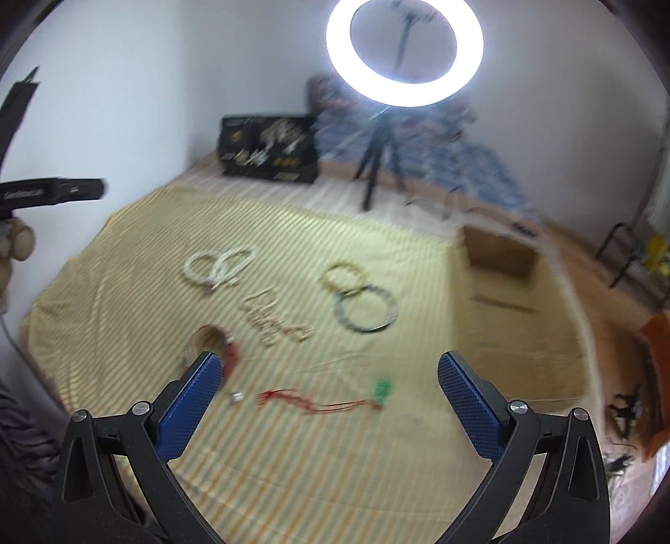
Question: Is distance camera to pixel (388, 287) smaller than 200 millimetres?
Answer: no

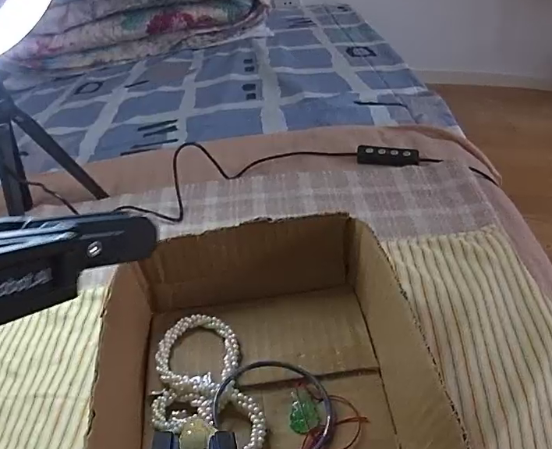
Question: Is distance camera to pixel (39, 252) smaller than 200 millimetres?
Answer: yes

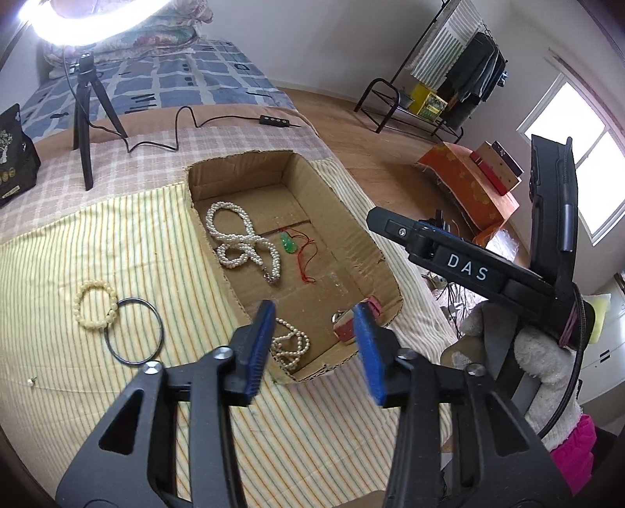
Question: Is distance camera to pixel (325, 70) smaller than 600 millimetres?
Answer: no

